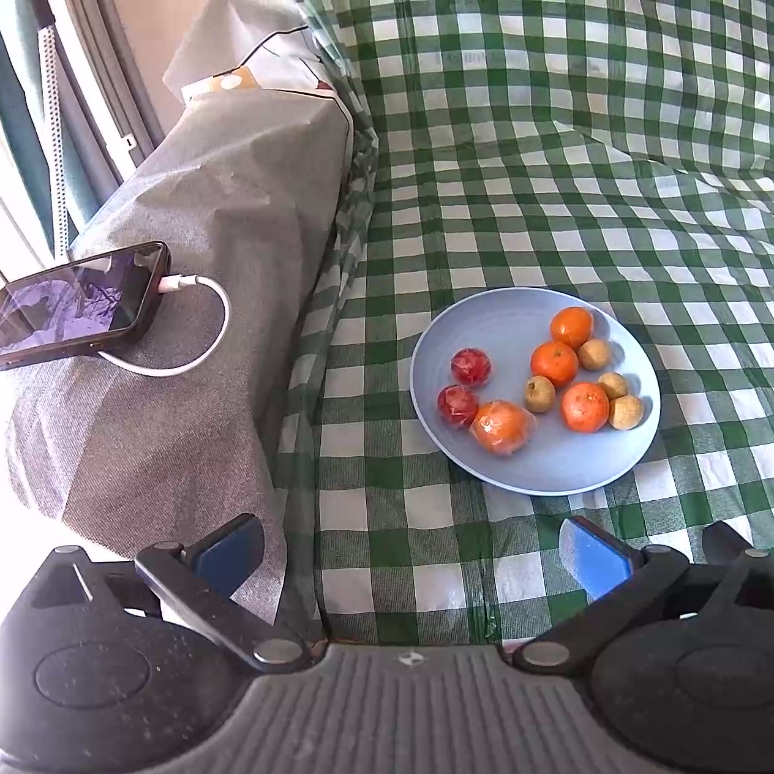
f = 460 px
With the wrapped orange fruit located at [501, 425] in the right hand and the light blue plate located at [501, 318] in the left, each pinched across its width, which hand has the smaller gap between its fingers, left arm or right arm?
right arm
With the light blue plate located at [501, 318] in the right hand and the wrapped orange fruit located at [501, 425] in the left, each pinched across its width, which hand has the smaller gap between its fingers, left arm or right arm?
left arm
Does `assert z(the wrapped orange fruit located at [501, 425]) <= z(the phone located at [70, 305])` pass, with z the distance along the camera's optical axis?
no
From the camera's view, does putting your hand on the right side of the wrapped orange fruit located at [501, 425] and pushing move the wrapped orange fruit located at [501, 425] toward the phone located at [70, 305]?
yes
To move the checked cloth located at [674, 214] away from the middle of the image, do I slide it left or right?
right
If the camera moved only as far as the phone located at [70, 305] is away, would it still fall short of the wrapped orange fruit located at [501, 425]?
yes
